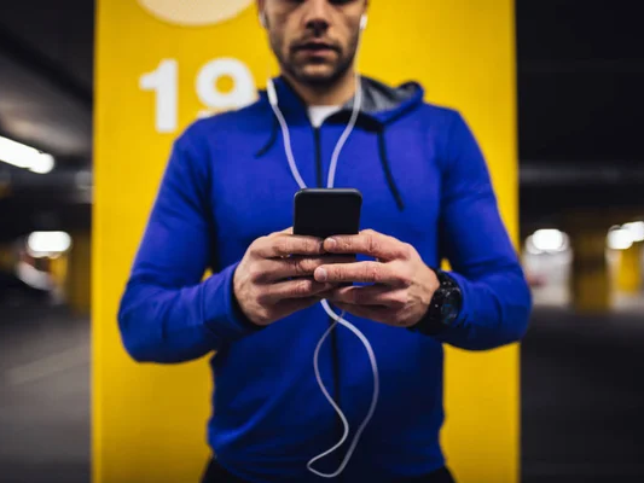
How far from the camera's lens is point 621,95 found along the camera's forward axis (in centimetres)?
690

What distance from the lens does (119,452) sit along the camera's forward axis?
5.96 ft

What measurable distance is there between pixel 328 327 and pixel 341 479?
0.27m

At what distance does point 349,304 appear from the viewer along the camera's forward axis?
0.81 metres

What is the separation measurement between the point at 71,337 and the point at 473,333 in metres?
12.2

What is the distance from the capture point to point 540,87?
6547 mm

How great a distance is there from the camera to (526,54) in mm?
5587

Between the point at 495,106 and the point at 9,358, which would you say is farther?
the point at 9,358

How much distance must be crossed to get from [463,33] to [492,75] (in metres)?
0.18

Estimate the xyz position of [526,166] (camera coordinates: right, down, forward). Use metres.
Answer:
(3.94, -1.46, 10.24)

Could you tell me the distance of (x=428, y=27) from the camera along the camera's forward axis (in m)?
1.85

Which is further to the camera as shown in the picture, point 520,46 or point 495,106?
point 520,46

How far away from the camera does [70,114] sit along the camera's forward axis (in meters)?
7.43

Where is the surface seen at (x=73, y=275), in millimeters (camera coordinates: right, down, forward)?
(-8618, 1193, 18294)

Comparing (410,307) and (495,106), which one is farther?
(495,106)

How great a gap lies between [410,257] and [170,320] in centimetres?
40

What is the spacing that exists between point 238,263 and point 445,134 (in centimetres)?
51

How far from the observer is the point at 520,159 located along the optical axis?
34.0 ft

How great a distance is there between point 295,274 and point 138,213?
126 cm

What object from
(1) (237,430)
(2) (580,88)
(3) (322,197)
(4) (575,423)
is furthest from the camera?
(2) (580,88)

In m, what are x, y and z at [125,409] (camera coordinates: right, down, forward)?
(-0.67, 0.58, 1.81)

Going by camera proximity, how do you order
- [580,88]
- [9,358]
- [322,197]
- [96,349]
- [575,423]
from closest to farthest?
[322,197] < [96,349] < [575,423] < [580,88] < [9,358]

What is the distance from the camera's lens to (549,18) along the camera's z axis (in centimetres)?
475
